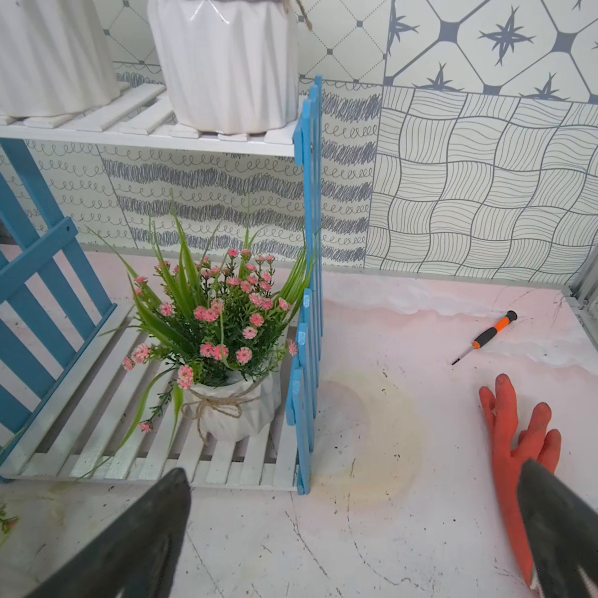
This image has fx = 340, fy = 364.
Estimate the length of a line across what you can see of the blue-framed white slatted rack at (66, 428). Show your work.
Physical span ≈ 30.1 cm
Edges: (87, 479), (103, 106)
Span in pixels = √((103 − 87)² + (479 − 106)²) = 373 px
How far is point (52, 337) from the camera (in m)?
0.366
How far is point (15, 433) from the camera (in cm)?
33.0
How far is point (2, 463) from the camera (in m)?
0.313
